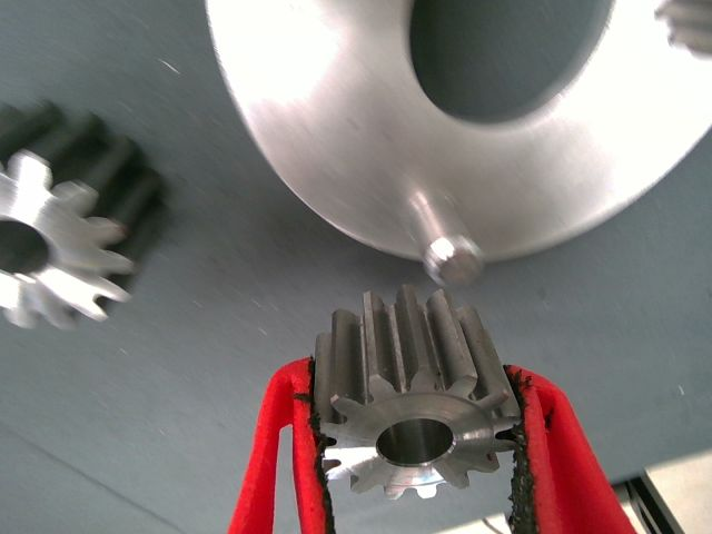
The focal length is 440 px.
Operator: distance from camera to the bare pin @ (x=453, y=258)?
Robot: 11.1cm
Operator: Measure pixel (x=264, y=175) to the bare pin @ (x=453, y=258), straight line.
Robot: 5.9cm
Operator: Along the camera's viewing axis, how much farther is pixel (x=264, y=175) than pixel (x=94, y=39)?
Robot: 2.4cm
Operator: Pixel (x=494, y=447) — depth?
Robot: 8.6cm
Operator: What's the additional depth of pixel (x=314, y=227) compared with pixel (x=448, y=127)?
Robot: 2.1cm
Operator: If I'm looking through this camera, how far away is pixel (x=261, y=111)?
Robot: 10.9cm
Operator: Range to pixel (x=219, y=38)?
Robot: 10.0cm
